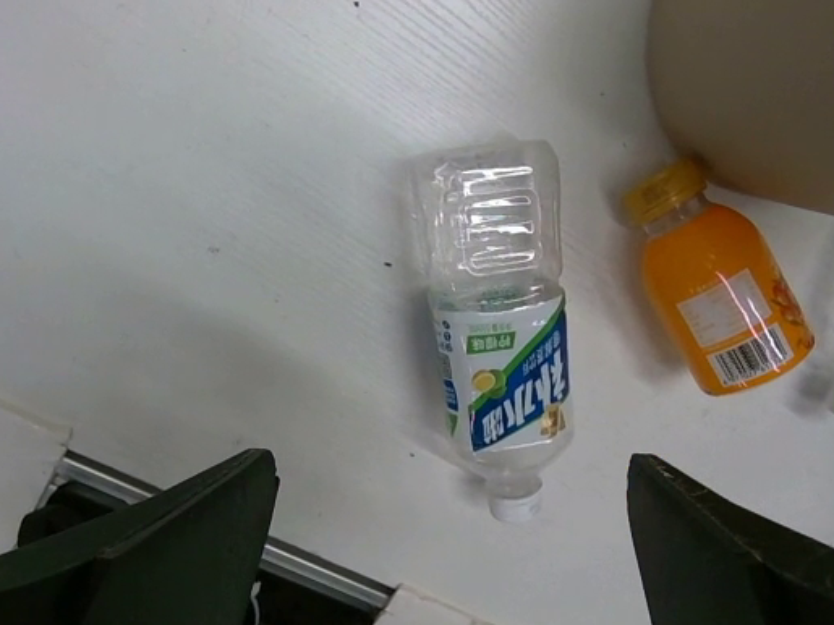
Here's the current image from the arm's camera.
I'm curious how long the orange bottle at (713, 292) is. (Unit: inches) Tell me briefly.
4.6 inches.

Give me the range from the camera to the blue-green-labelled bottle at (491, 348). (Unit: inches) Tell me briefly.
Around 11.5 inches.

